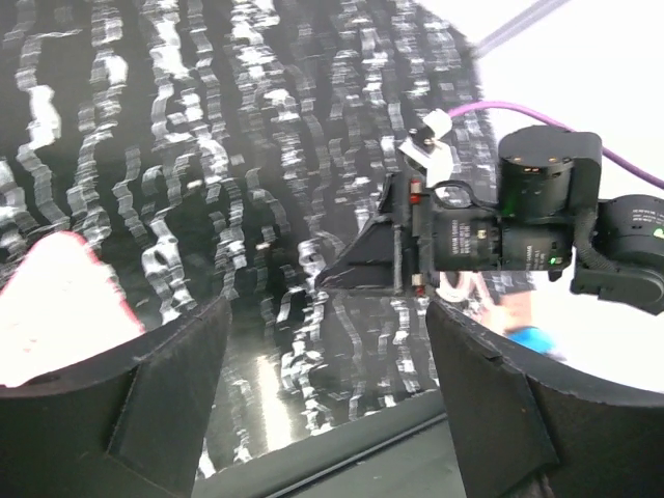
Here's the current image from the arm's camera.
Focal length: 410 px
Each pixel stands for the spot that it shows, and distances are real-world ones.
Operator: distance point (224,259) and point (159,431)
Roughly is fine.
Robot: Close to 0.31 metres.
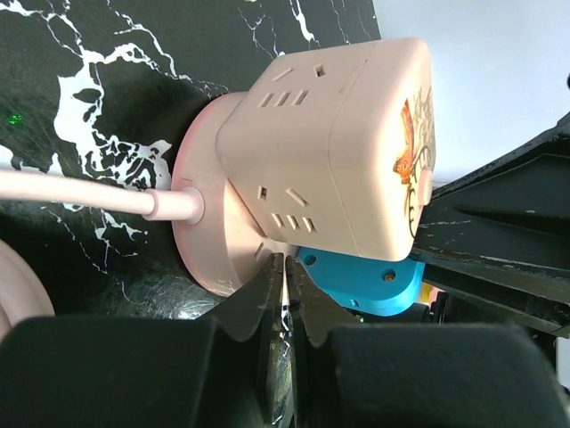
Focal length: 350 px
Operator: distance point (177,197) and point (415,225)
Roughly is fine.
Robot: Close to 0.08 metres.
